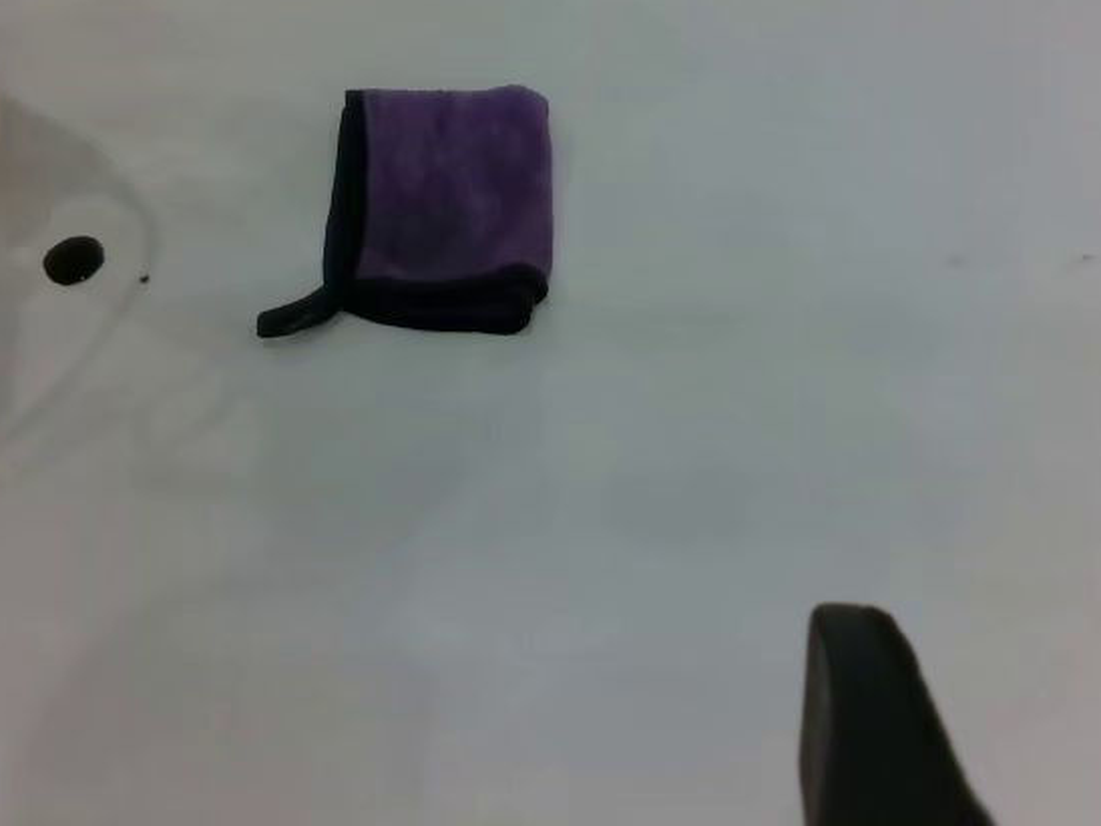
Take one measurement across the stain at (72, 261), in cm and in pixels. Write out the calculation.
True size ≈ 2.7 cm
Edges: (47, 274), (101, 247)
Size in the image = √((101 − 47)² + (274 − 247)²) = 60 px
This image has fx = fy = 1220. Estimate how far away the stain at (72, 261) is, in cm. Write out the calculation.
Depth = focal length × true size ÷ size in the image = 1220 × 2.7 ÷ 60 = 54.9 cm
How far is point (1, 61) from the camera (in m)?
0.636
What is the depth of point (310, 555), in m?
0.497
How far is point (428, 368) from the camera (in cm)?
54.1
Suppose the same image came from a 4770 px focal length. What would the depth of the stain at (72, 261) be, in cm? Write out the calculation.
Depth = focal length × true size ÷ size in the image = 4770 × 2.7 ÷ 60 = 214.7 cm
